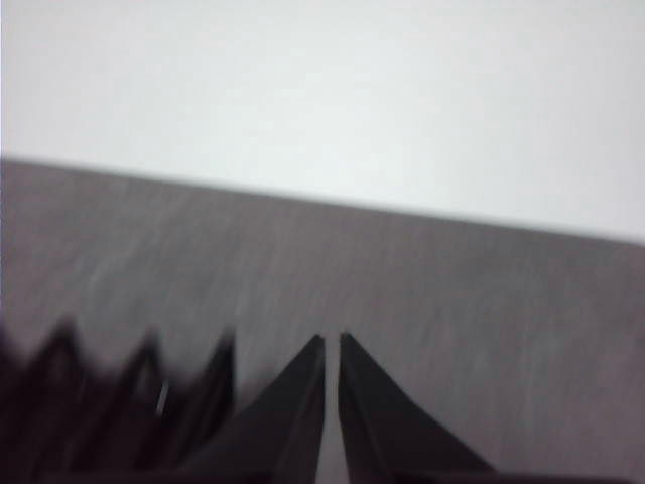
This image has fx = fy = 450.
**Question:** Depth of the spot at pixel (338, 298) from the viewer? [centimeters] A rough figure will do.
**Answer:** approx. 50 centimeters

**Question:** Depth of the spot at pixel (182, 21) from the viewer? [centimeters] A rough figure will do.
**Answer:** approx. 60 centimeters

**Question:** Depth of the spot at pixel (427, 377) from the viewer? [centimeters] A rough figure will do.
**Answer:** approx. 41 centimeters

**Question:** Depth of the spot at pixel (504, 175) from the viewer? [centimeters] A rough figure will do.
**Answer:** approx. 66 centimeters

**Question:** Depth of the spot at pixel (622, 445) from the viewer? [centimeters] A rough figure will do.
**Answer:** approx. 37 centimeters

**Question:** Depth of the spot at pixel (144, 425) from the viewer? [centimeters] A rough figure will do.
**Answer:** approx. 32 centimeters

